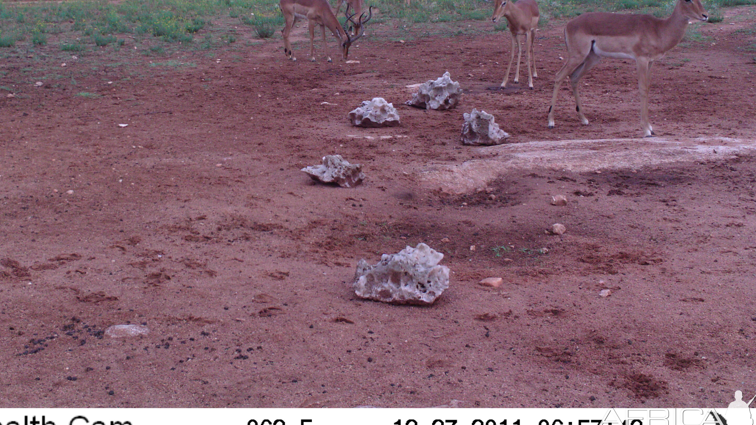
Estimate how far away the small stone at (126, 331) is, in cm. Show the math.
Opposite edges: (104, 333), (149, 331)
Real size ≈ 23.4 cm
Apparent size = √((149 − 104)² + (333 − 331)²) = 45 px
Focal length ≈ 650 px
Distance from the camera = focal length × real size ÷ apparent size = 650 × 23.4 ÷ 45 = 338.0 cm
